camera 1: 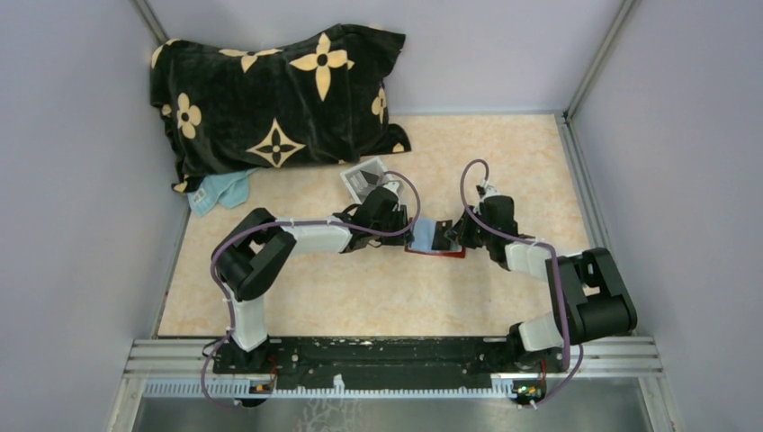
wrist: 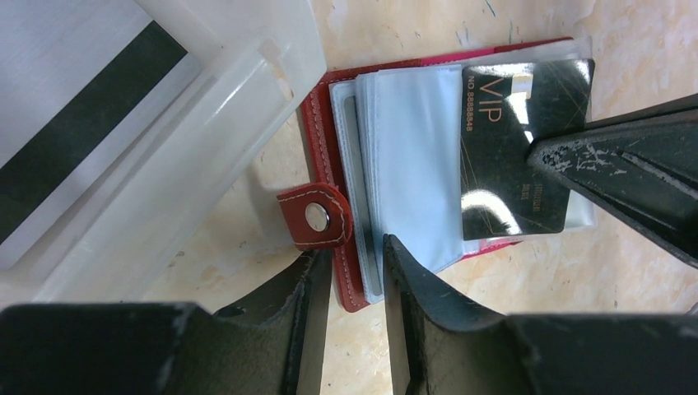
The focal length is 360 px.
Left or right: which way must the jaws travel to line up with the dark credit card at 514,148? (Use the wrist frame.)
right
